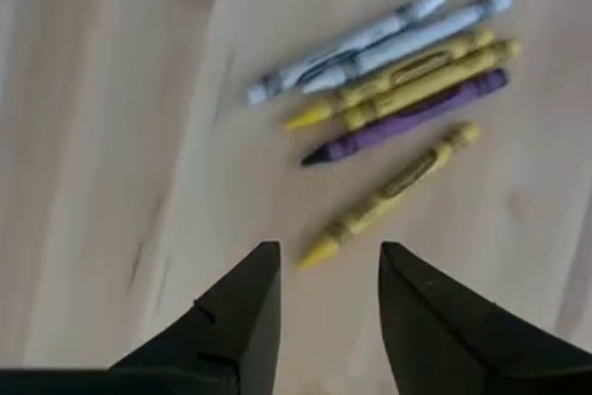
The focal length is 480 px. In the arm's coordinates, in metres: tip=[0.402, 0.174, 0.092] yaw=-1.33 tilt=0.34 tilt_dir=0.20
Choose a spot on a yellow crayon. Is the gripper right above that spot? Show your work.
Yellow crayon: pixel (361, 216)
Where the gripper would land: (316, 230)
Error right in the image ≈ 0.018 m
Error up in the image ≈ 0.006 m
Image right, in the arm's axes = (cos(yaw), sin(yaw)) = (cos(-1.33), sin(-1.33)) = (0.238, -0.971)
Image up, in the arm's axes = (-sin(yaw), cos(yaw)) = (0.971, 0.238)
Move = error right · image right + error up · image up = 0.018 · (0.238, -0.971) + 0.006 · (0.971, 0.238) = (0.010, -0.016) m
Goal = tip + move = (0.402, 0.174) + (0.010, -0.016) = (0.412, 0.158) m
Length of the move = √(0.010² + (-0.016)²) = 0.019 m
Lined up (within 0.02 m)? 0.019 < 0.02, so yes
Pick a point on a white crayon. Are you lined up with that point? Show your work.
White crayon: pixel (291, 74)
Where the gripper would land: (316, 230)
Error right in the image ≈ -0.012 m
Error up in the image ≈ 0.062 m
Image right, in the arm's axes = (cos(yaw), sin(yaw)) = (cos(-1.33), sin(-1.33)) = (0.238, -0.971)
Image up, in the arm's axes = (-sin(yaw), cos(yaw)) = (0.971, 0.238)
Move = error right · image right + error up · image up = -0.012 · (0.238, -0.971) + 0.062 · (0.971, 0.238) = (0.057, 0.026) m
Goal = tip + move = (0.402, 0.174) + (0.057, 0.026) = (0.459, 0.200) m
Length of the move = √(0.057² + 0.026²) = 0.063 m
Lined up (within 0.02 m)? 0.063 ≥ 0.02, so no
